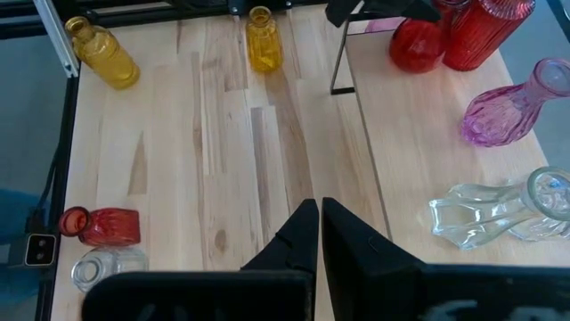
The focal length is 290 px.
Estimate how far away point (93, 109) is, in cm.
51.8
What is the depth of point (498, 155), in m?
0.330
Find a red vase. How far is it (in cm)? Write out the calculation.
Location: (105, 226)
Opposite edges: (59, 225), (139, 227)
Span in the image = √((139 - 59)² + (227 - 225)²) = 80 px
Real span ≈ 11.0 cm
Distance = focal length × real span / span in the image = 290 × 11.0 / 80 = 39.9 cm
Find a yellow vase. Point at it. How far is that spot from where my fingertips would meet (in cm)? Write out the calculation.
Where the fingertips would meet: at (318, 210), depth ≈ 10.9 cm
Yellow vase: at (100, 52), depth ≈ 45.1 cm
Ahead = object depth - fingertip depth = 45.1 - 10.9 = 34.2 cm
Right of the fingertips ≈ -31.0 cm
Down from the fingertips ≈ -18.9 cm
Total distance = √(ahead² + right² + down²) = √(34.2² + (-31.0)² + (-18.9)²) = 49.9 cm
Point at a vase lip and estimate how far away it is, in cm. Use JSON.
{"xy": [545, 61], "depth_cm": 24.2}
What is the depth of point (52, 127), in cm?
51.5
